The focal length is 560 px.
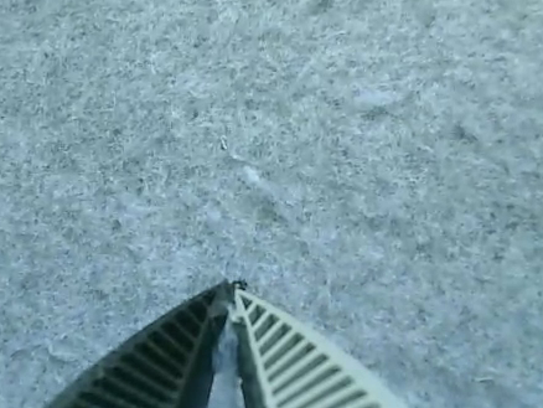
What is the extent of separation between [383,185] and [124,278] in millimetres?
85

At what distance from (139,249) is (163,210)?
0.048ft

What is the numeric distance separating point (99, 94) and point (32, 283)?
6.8 cm

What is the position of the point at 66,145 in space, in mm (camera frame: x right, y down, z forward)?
(-71, -20, 191)

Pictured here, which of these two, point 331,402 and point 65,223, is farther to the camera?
point 65,223

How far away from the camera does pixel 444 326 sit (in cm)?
15.3

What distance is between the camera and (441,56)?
0.557 feet

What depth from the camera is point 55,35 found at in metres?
0.20

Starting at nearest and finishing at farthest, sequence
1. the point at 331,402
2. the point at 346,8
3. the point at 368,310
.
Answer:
the point at 331,402, the point at 368,310, the point at 346,8

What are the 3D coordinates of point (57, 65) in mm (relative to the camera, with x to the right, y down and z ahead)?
(-77, -50, 199)

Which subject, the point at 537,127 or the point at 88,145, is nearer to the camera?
the point at 537,127

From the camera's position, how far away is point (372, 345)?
155 mm

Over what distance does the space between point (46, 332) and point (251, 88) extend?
4.03 inches

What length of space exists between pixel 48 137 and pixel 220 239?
0.243ft

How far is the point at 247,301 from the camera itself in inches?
5.04

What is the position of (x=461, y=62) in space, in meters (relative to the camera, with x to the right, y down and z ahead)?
(0.056, -0.041, 0.168)

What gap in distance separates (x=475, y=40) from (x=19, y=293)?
16.3 centimetres

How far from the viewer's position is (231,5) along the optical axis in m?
0.19

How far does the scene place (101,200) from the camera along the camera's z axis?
0.18 m

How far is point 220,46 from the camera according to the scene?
7.34 inches

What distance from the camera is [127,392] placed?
0.09 meters

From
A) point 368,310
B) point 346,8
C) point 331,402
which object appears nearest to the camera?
point 331,402

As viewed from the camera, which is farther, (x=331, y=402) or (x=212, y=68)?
(x=212, y=68)
